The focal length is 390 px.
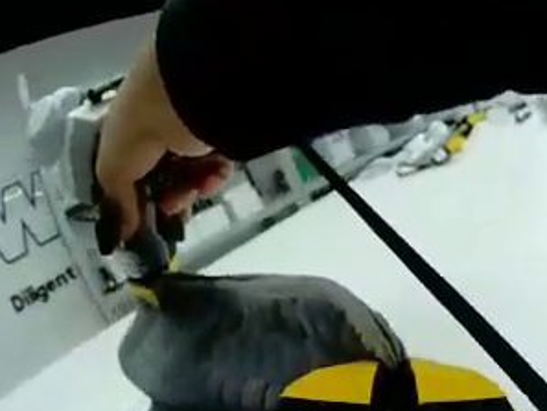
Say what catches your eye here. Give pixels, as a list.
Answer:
- black strap (494, 345)
- grey towel (242, 336)

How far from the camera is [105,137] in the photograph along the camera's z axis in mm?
205

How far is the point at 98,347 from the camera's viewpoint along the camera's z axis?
80.1 cm

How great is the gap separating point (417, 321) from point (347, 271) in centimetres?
22.2

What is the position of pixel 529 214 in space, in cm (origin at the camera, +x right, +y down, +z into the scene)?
(29.6, 1.4, 38.6)

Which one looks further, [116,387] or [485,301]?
[116,387]

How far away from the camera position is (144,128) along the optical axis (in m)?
0.18

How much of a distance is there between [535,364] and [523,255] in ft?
0.52

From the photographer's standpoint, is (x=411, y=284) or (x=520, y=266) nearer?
(x=520, y=266)

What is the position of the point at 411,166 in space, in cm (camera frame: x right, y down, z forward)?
(39.0, -11.0, 105.8)

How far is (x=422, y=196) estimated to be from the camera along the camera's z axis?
73.1cm

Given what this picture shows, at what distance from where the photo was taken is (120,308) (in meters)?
2.22

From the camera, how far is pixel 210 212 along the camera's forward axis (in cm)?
272.0

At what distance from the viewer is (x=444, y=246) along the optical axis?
1.454 ft

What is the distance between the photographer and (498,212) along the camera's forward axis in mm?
449

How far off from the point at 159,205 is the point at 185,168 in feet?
0.11

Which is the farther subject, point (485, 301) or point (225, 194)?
point (225, 194)

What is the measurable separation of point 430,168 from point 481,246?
24.84 inches
